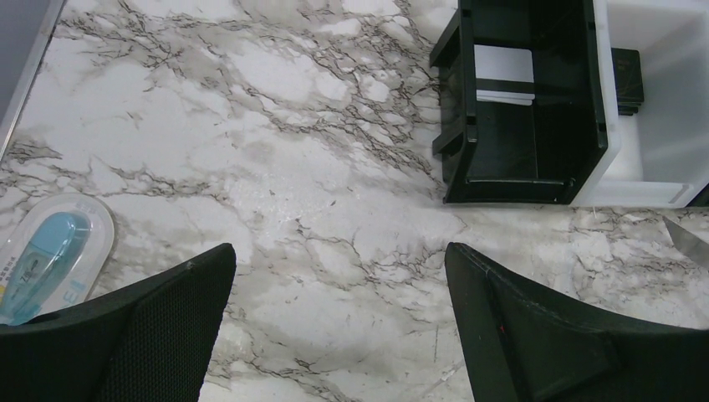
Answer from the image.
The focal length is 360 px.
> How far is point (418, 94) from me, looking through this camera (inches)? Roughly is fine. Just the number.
14
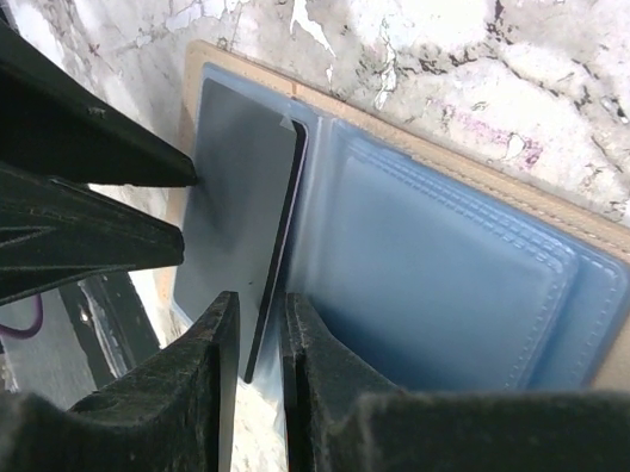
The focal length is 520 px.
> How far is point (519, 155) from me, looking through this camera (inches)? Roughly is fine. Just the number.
4
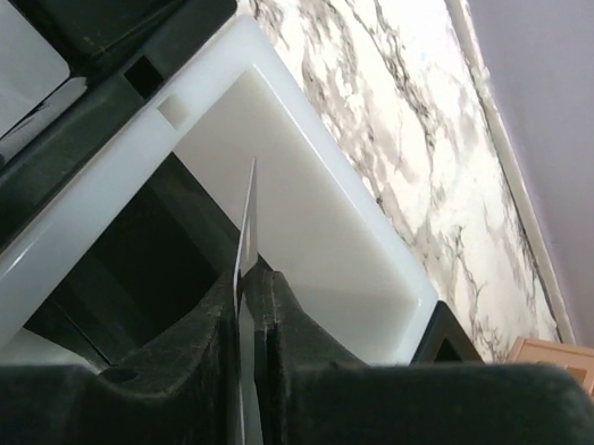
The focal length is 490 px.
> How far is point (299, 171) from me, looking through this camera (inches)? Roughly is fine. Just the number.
6
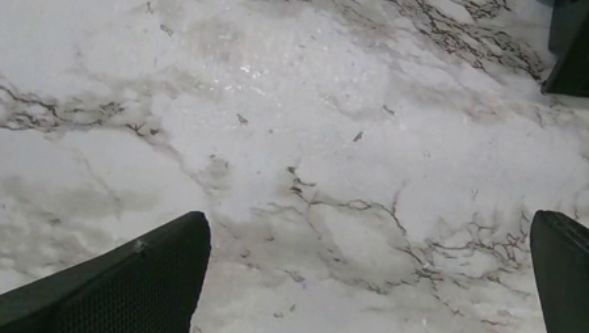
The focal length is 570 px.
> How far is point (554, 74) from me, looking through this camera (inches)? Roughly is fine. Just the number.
10
